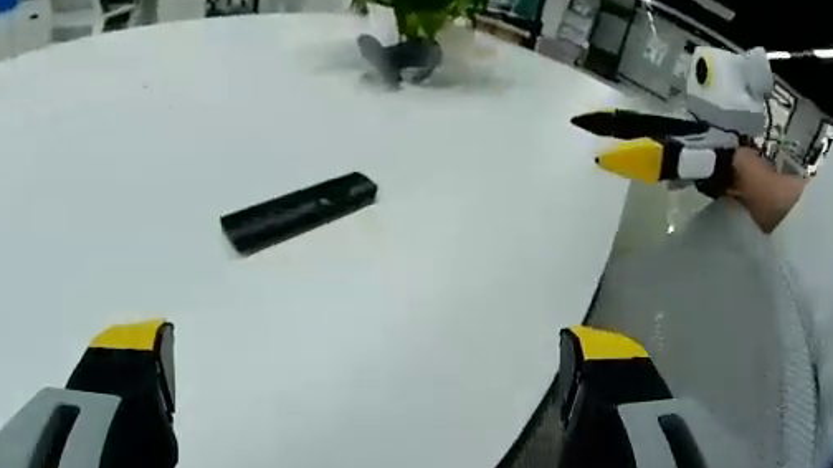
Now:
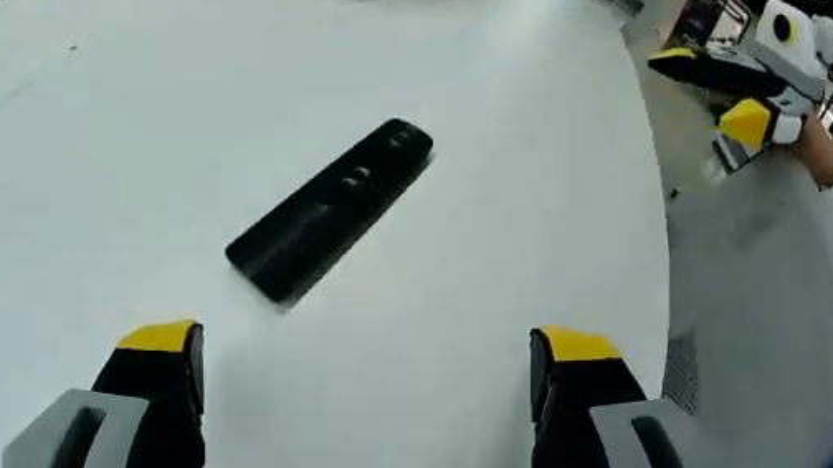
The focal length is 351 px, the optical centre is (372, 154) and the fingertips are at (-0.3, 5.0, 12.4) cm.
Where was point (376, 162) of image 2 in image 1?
[335, 198]
